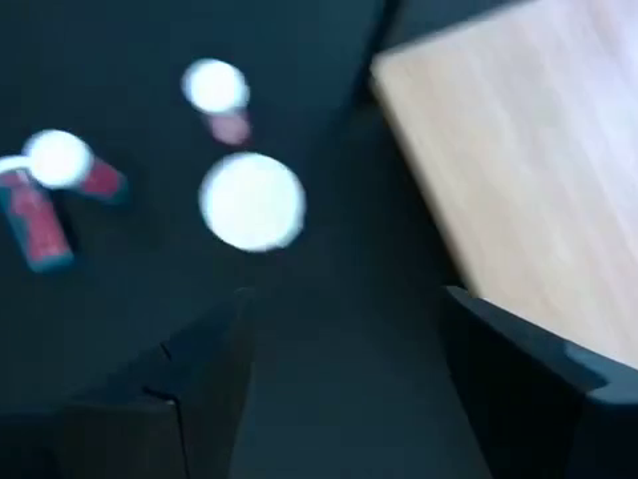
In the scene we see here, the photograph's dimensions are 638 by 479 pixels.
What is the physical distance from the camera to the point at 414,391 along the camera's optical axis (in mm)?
262

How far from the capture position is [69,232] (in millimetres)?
256

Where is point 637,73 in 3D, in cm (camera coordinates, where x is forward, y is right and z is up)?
(24.6, 18.2, 9.5)

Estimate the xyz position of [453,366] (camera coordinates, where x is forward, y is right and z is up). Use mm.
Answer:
(97, 30, -28)

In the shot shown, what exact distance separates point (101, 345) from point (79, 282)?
0.039m

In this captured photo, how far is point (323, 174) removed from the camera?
0.272 metres

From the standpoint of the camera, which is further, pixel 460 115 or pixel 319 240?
pixel 319 240

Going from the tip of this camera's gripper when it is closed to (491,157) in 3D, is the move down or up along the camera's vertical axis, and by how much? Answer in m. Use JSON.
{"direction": "up", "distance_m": 0.063}

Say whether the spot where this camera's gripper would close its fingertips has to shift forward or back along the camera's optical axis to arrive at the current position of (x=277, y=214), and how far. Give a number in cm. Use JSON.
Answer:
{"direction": "forward", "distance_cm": 9.4}

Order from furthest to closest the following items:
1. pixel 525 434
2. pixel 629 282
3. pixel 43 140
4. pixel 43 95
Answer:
1. pixel 43 95
2. pixel 629 282
3. pixel 43 140
4. pixel 525 434

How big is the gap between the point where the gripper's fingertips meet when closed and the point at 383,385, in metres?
0.169

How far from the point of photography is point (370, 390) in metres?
0.260

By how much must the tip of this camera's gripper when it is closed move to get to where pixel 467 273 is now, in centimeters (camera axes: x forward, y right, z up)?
(12.1, 6.9, 0.0)

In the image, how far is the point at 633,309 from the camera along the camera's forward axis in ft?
0.761

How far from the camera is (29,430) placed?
3.4 centimetres

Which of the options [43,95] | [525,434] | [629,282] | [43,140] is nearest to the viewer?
[525,434]

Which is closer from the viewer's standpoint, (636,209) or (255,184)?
(255,184)

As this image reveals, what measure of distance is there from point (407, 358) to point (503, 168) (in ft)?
0.406

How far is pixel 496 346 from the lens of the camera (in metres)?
0.079

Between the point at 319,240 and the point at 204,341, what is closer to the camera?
the point at 204,341

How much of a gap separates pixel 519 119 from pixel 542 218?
0.185 ft

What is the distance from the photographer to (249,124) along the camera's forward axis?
0.272 metres

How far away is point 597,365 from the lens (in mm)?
67

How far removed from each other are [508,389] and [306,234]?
0.198 meters

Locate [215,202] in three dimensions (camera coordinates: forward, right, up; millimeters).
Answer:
(202, -48, 17)

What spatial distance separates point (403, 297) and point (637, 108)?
0.171 meters

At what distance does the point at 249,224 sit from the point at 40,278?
0.471ft
